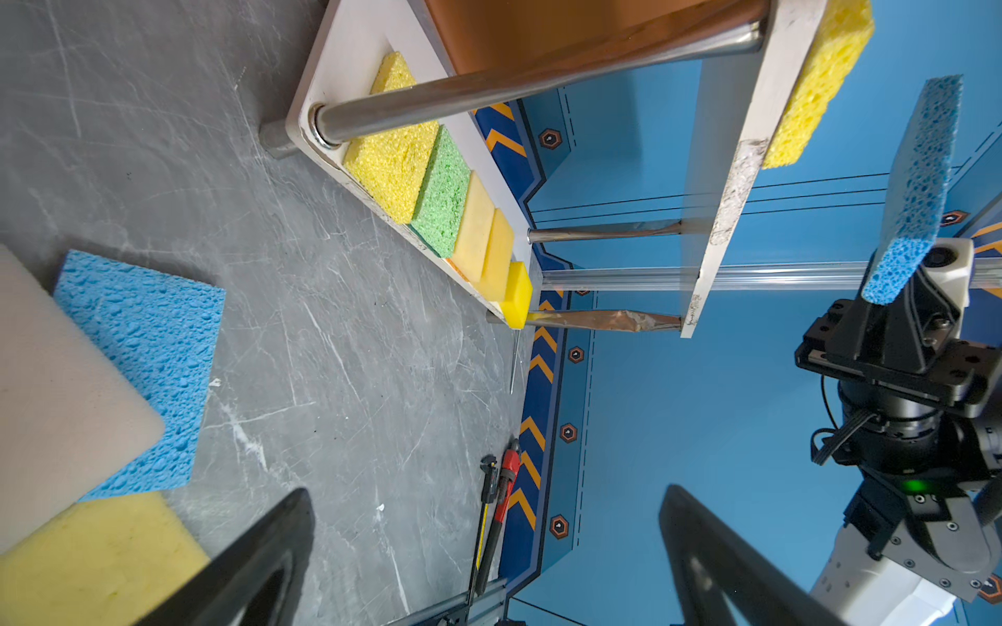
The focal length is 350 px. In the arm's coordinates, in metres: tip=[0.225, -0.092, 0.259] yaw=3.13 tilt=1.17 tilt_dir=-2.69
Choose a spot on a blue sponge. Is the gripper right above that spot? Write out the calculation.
Blue sponge: pixel (147, 316)
Spot straight below the gripper: (128, 408)
Gap right in the image ≈ 0.024 m
Gap up in the image ≈ 0.041 m
Image right, in the arm's axes = (cos(yaw), sin(yaw)) = (cos(3.13), sin(3.13)) = (-1.000, 0.012)
Image up, in the arm's axes = (-sin(yaw), cos(yaw)) = (-0.012, -1.000)
Move = gap right · image right + gap up · image up = 0.024 · (-1.000, 0.012) + 0.041 · (-0.012, -1.000) = (-0.024, -0.041) m
New position = tip + move = (0.225, -0.092) + (-0.024, -0.041) = (0.201, -0.133) m
Length of the move = √((-0.024)² + (-0.041)²) = 0.048 m
Lined up (within 0.02 m)? 0.048 ≥ 0.02, so no
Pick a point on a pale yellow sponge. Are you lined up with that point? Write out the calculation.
Pale yellow sponge: pixel (843, 35)
Spot straight below the gripper: (128, 408)
Gap right in the image ≈ 0.103 m
Gap up in the image ≈ 0.148 m
Image right, in the arm's axes = (cos(yaw), sin(yaw)) = (cos(3.13), sin(3.13)) = (-1.000, 0.012)
Image up, in the arm's axes = (-sin(yaw), cos(yaw)) = (-0.012, -1.000)
Move = gap right · image right + gap up · image up = 0.103 · (-1.000, 0.012) + 0.148 · (-0.012, -1.000) = (-0.105, -0.147) m
New position = tip + move = (0.225, -0.092) + (-0.105, -0.147) = (0.120, -0.239) m
Length of the move = √((-0.105)² + (-0.147)²) = 0.181 m
Lined up (within 0.02 m)? 0.181 ≥ 0.02, so no
